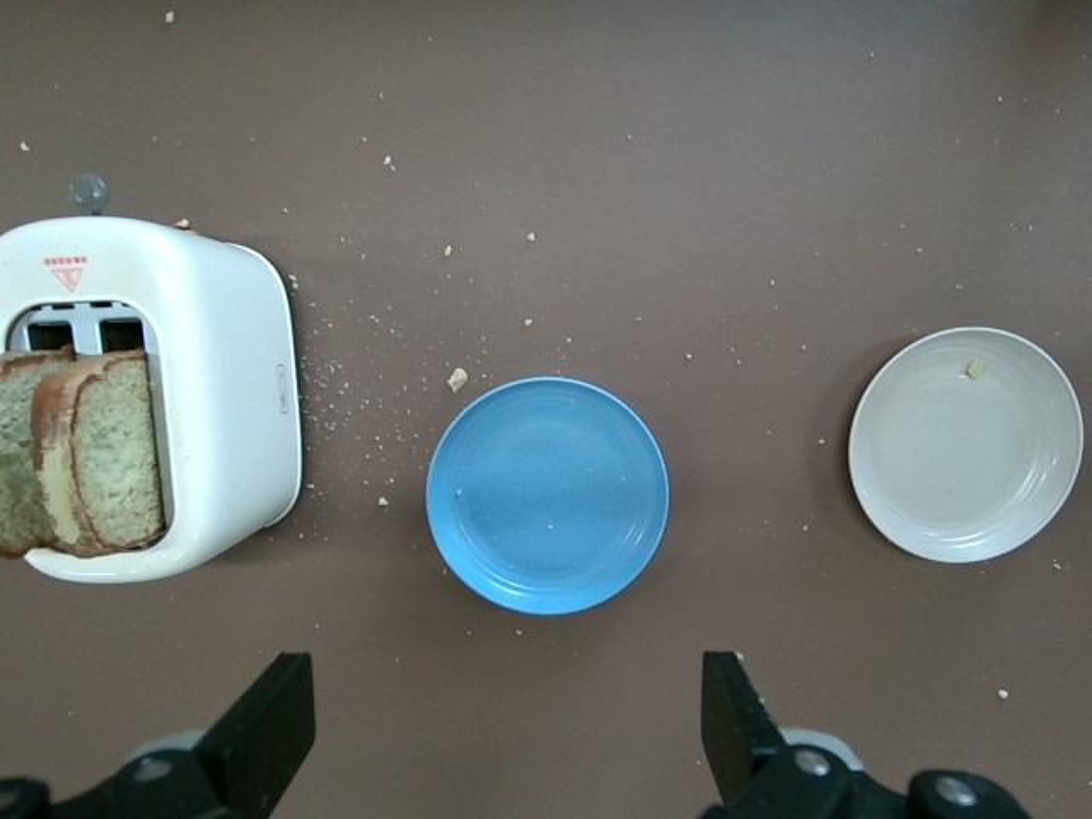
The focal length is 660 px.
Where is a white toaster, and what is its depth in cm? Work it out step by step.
Pixel: (96, 285)
Edge pixels: (133, 220), (172, 573)
Size in the image = sqrt((172 - 133)^2 + (573 - 220)^2) = 355 px
Physical size ≈ 21.3 cm
Depth = focal length * physical size / size in the image = 660 * 21.3 / 355 = 39.6 cm
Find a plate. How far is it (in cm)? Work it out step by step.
Pixel: (968, 434)
Edge pixels: (966, 328), (966, 560)
Size in the image = 560 - 328 = 232 px
Physical size ≈ 19.6 cm
Depth = focal length * physical size / size in the image = 660 * 19.6 / 232 = 55.8 cm
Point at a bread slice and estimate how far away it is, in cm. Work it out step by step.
Pixel: (96, 464)
Edge pixels: (84, 358), (106, 553)
Size in the image = sqrt((106 - 84)^2 + (553 - 358)^2) = 196 px
Physical size ≈ 10.4 cm
Depth = focal length * physical size / size in the image = 660 * 10.4 / 196 = 35.0 cm
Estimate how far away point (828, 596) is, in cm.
57.6
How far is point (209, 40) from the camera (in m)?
0.52
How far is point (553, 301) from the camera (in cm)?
54.7
